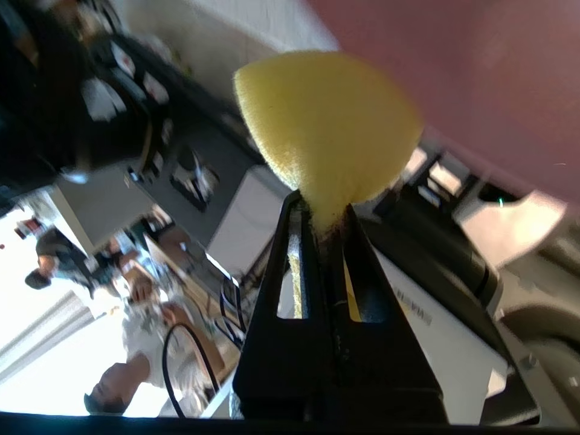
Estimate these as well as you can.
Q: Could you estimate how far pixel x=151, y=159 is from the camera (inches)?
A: 16.6
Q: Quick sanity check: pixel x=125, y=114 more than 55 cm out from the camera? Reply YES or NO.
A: NO
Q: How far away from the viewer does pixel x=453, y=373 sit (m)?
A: 0.302
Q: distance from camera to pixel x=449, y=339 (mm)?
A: 322
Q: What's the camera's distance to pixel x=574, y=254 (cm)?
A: 111.8
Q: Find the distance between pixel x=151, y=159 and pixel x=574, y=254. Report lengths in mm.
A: 1198
